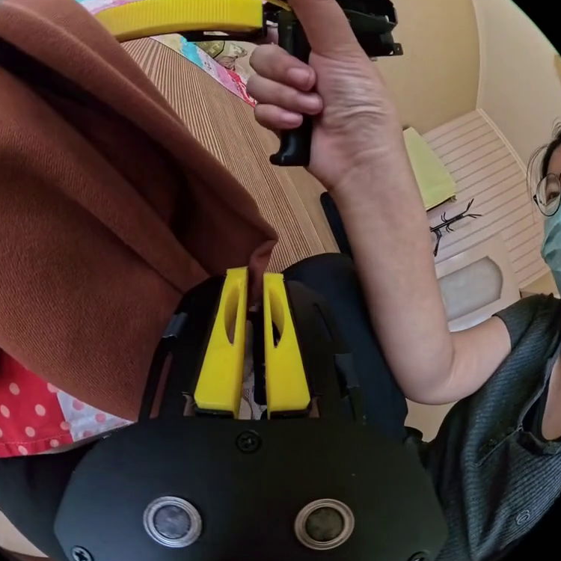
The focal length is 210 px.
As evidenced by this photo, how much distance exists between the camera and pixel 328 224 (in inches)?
33.73

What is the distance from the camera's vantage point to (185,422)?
0.05 metres

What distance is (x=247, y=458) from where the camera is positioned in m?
0.04

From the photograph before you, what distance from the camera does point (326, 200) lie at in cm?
88.9

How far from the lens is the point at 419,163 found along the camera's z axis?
1992 mm
